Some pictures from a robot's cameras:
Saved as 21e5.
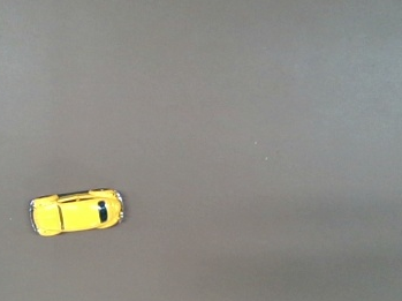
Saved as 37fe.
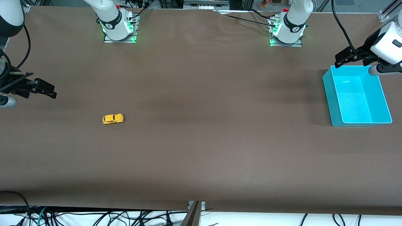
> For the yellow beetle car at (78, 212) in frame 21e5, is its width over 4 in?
Nope.
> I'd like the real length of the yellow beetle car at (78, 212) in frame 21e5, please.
That's around 4.4 in.
